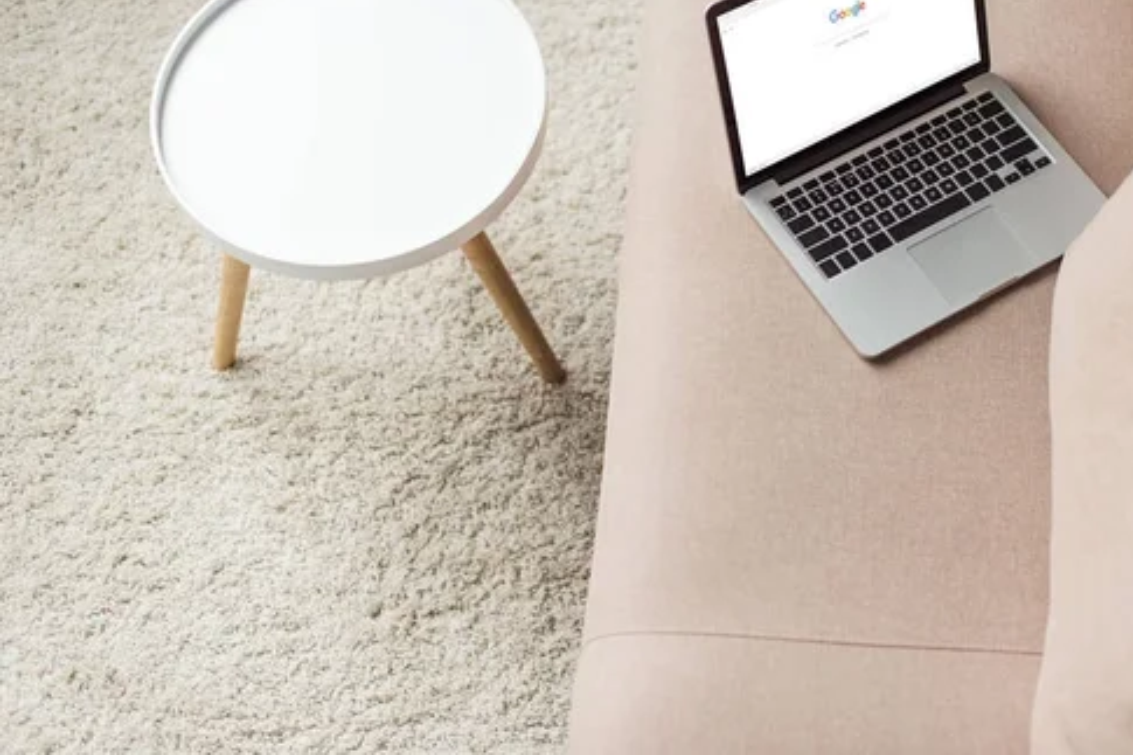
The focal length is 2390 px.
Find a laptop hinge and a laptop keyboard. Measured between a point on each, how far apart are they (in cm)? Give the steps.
Laptop hinge: pixel (867, 134), depth ~ 257.8 cm
Laptop keyboard: pixel (907, 183), depth ~ 254.8 cm
Gap across the image ~ 6.8 cm
Depth gap = 257.8 - 254.8 = 3.0 cm
Straight-line distance = sqrt(gap across the image**2 + depth gap**2) = sqrt(6.8**2 + 3.0**2) = 7.4 cm
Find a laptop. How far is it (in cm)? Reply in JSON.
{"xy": [888, 132], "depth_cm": 258.6}
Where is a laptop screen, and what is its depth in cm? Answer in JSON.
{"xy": [851, 38], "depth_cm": 249.8}
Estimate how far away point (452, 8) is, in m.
2.782
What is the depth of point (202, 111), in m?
2.716
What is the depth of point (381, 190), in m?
2.645
